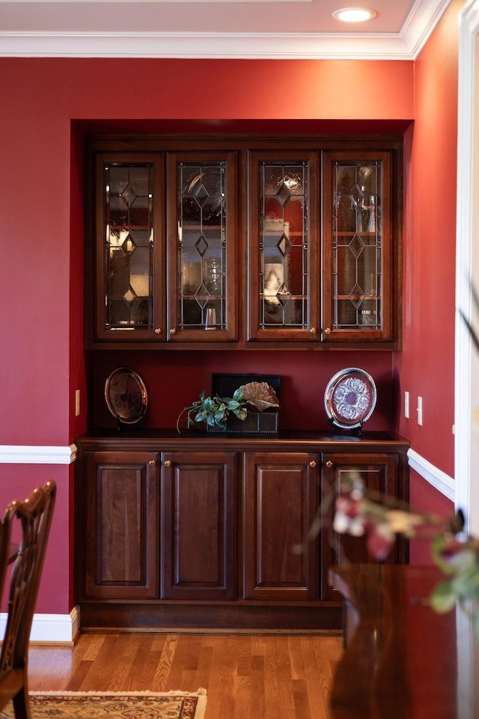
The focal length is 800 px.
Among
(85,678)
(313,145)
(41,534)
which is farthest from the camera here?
(313,145)

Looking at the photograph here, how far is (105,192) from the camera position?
4.04m

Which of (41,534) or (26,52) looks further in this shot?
(26,52)

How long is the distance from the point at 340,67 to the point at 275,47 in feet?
1.06

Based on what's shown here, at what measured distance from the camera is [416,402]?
3744 mm

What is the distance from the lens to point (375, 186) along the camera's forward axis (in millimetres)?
4012

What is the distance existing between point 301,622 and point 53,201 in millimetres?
2387

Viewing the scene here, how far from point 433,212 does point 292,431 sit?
4.81 ft

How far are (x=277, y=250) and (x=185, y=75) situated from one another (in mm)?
947

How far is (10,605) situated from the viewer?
6.89 feet

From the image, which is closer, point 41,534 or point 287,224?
point 41,534

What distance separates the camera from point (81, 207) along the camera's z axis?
4000 millimetres

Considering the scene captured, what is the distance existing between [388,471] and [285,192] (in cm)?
148

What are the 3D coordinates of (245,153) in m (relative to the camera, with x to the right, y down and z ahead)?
(0.03, -1.04, 4.01)

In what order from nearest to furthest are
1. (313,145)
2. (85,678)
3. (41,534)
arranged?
(41,534), (85,678), (313,145)

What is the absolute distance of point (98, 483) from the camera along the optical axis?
3906 millimetres

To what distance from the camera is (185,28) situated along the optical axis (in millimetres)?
3604

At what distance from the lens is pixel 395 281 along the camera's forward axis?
4.00m

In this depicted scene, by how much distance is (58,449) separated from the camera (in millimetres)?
3781

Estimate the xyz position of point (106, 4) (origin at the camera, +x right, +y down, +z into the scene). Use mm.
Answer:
(-561, -1498, 3355)

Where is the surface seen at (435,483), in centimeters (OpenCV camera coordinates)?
(80, 51, 325)

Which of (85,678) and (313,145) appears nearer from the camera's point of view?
(85,678)

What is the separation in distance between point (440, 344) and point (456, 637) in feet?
5.79
